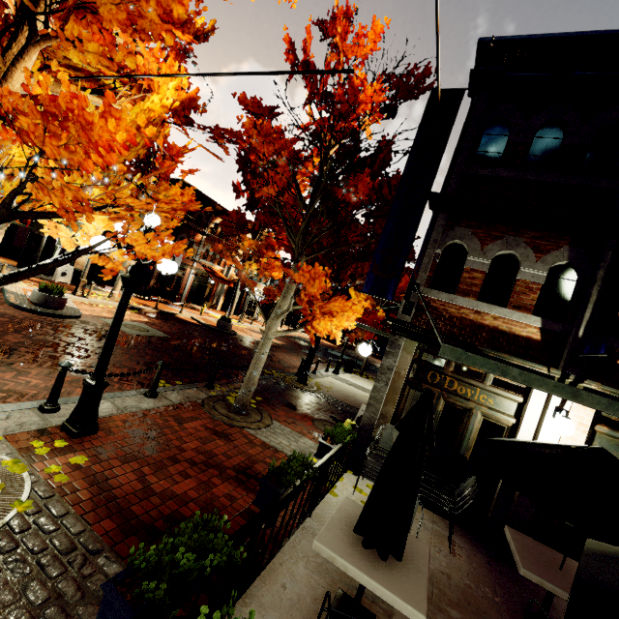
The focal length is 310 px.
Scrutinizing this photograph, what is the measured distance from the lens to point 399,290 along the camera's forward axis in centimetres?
2019

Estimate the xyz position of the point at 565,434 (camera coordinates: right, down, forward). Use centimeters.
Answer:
(411, 201, 497)

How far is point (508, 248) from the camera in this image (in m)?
6.24

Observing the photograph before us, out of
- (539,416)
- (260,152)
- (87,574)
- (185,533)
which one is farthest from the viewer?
(260,152)

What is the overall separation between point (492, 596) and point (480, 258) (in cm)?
562

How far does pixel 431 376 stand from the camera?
6.68 meters

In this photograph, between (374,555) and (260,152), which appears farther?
(260,152)

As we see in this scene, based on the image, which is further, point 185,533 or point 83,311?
point 83,311

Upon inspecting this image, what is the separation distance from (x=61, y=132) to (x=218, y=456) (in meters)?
5.21

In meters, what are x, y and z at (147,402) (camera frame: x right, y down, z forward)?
(-3.52, 2.03, 6.72)

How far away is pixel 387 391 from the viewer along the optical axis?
680 cm

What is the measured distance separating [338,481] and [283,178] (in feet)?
21.7

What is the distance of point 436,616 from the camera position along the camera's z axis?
12.5ft

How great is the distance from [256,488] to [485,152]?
819cm

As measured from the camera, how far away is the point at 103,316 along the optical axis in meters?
13.5

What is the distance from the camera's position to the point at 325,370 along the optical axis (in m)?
17.8

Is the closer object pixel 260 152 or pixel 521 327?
pixel 521 327

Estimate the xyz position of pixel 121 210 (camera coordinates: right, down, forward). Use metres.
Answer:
(-2.05, -1.08, 3.37)

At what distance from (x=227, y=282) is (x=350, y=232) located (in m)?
22.8

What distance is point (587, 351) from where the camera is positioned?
16.8 ft

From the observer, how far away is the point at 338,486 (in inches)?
236

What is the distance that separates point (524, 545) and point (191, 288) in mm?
28344

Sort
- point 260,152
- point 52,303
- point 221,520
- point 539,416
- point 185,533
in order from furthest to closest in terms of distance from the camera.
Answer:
point 52,303 > point 260,152 > point 539,416 > point 221,520 > point 185,533
